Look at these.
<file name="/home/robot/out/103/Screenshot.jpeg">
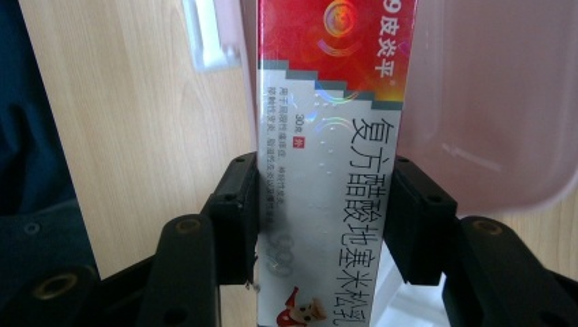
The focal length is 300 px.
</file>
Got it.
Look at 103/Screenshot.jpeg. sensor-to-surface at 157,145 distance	0.27 metres
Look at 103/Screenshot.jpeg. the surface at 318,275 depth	0.10 metres
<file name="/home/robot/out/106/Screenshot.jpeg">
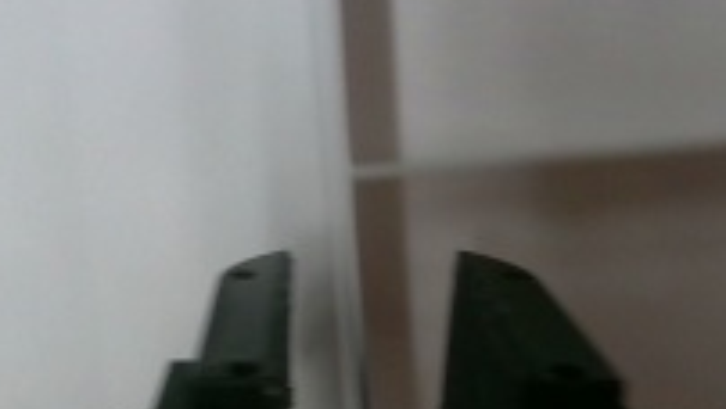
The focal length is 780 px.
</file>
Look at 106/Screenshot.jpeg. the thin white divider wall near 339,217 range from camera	0.18 metres
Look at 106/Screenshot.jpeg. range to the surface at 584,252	0.19 metres
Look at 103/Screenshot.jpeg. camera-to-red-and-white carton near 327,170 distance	0.09 metres
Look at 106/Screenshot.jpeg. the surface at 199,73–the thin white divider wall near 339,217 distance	0.05 metres
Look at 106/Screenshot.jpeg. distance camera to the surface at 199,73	0.18 metres
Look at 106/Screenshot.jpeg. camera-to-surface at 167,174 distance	0.18 metres
